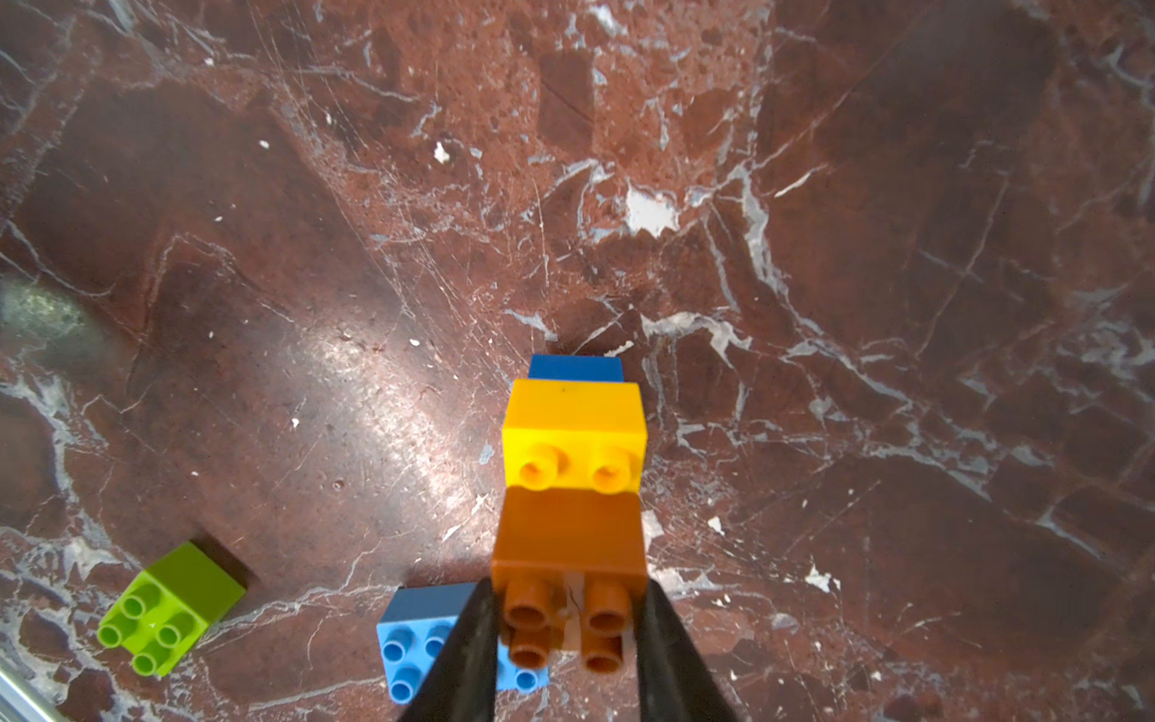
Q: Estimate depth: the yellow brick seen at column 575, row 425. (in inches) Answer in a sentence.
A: The camera sees the yellow brick seen at column 575, row 425 at a depth of 3.6 in.
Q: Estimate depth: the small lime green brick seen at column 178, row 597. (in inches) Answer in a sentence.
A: The camera sees the small lime green brick seen at column 178, row 597 at a depth of 6.2 in.
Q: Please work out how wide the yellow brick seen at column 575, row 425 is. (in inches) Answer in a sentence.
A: The real-world width of the yellow brick seen at column 575, row 425 is close to 1.3 in.
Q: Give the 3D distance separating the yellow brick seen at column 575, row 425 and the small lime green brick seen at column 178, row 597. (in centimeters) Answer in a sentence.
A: The yellow brick seen at column 575, row 425 and the small lime green brick seen at column 178, row 597 are 17.9 cm apart.
